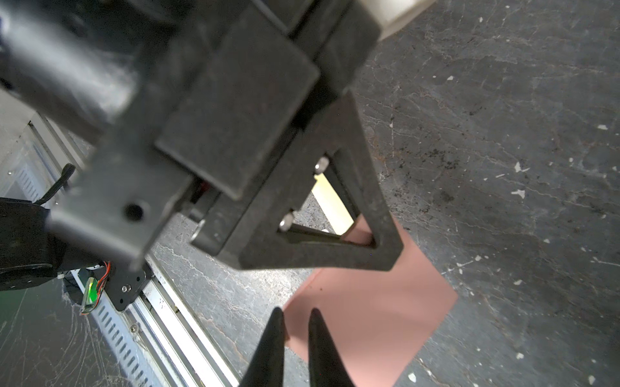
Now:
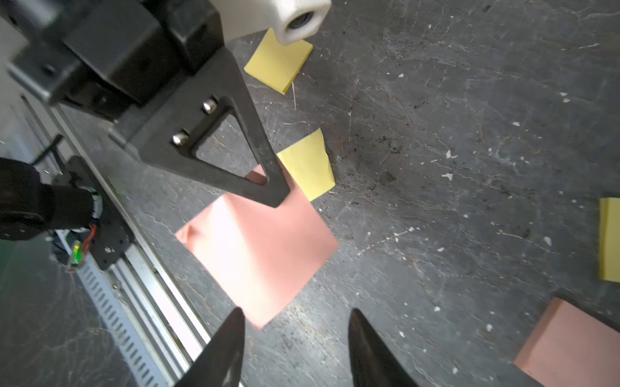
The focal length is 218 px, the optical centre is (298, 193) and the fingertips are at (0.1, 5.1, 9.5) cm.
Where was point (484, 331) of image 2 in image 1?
[585, 384]
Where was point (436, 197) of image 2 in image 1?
[506, 219]
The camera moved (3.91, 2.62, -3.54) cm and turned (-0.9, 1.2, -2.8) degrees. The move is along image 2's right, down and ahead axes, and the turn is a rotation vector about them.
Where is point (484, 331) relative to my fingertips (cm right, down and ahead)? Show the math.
Same point in image 1: (585, 384)
Lens distortion: small
Without the rotation = (585, 384) rotated by (0.9, -1.2, 2.8) degrees = (560, 386)
Parallax in x = 560 − 484 = 76 px
Pixels from centre = 560 − 298 = 262 px
Depth = (focal length × move right − pixels from centre × move ahead) ÷ parallax = (218 × 3.91 − 262 × (-3.54)) ÷ 76 = (852.38 − (-927.48)) ÷ 76 = 1779.86 ÷ 76 = 23.4 cm
Right of the camera ≈ 20.0 cm
Down from the camera ≈ 13.8 cm
From the fingertips = (right, down, depth) − fingertips = (20.0, 13.8, 23.4) − (0.1, 5.1, 9.5) = (19.9, 8.7, 13.9) cm
Would the fingertips close on that exact spot? no
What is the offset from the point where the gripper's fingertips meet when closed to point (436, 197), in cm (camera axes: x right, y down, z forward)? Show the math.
Same point in image 1: (506, 219)
Lens distortion: small
Without the rotation = (506, 219) rotated by (0.9, -1.2, 2.8) degrees = (496, 225)
Parallax in x = 496 − 436 = 60 px
Pixels from centre = 496 − 298 = 198 px
Depth = (focal length × move right − pixels from centre × move ahead) ÷ parallax = (218 × 3.91 − 198 × (-3.54)) ÷ 60 = (852.38 − (-700.92)) ÷ 60 = 1553.3 ÷ 60 = 25.9 cm
Right of the camera = (x − centre x) × depth ÷ focal length = (436 − 298) × 25.9 ÷ 218 = 16.4 cm
Down from the camera = (y − centre y) × depth ÷ focal length = (197 − 193) × 25.9 ÷ 218 = 0.5 cm
From the fingertips = (right, down, depth) − fingertips = (16.4, 0.5, 25.9) − (0.1, 5.1, 9.5) = (16.3, -4.6, 16.4) cm
Would the fingertips close on that exact spot? no
